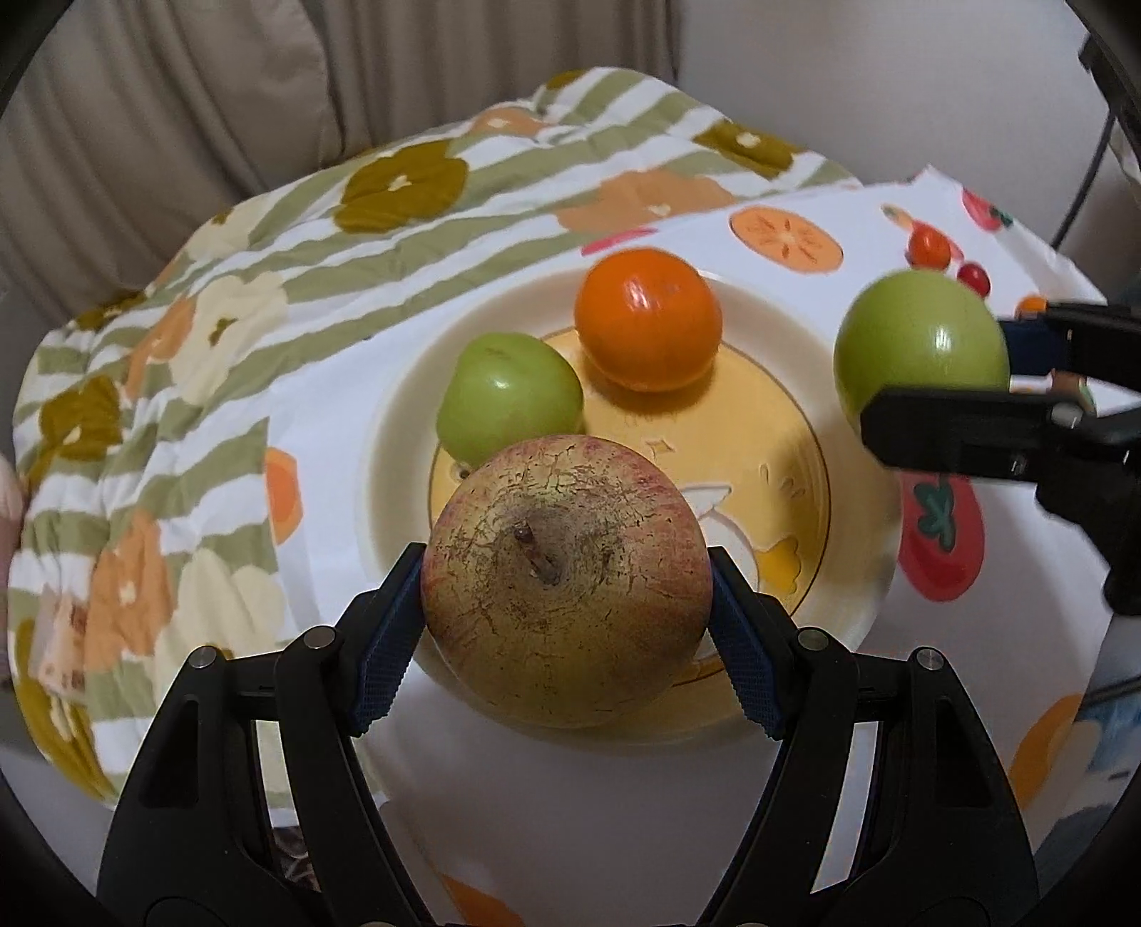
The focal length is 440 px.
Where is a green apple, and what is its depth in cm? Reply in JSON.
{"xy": [921, 354], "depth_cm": 7.6}
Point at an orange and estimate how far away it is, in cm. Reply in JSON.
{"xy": [646, 329], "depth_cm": 15.4}
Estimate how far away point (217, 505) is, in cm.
40.2
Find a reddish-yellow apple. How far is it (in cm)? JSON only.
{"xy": [568, 582], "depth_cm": 8.4}
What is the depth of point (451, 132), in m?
0.870
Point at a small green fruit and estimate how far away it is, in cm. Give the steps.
Pixel: (508, 400)
Edges: (436, 419), (572, 369)
Size in pixels = sqrt((572 - 436)**2 + (419 - 369)**2) = 145 px
True size ~ 5.0 cm
Depth = focal length * true size / size in pixels = 440 * 5.0 / 145 = 15.2 cm
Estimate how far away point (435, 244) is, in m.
0.584
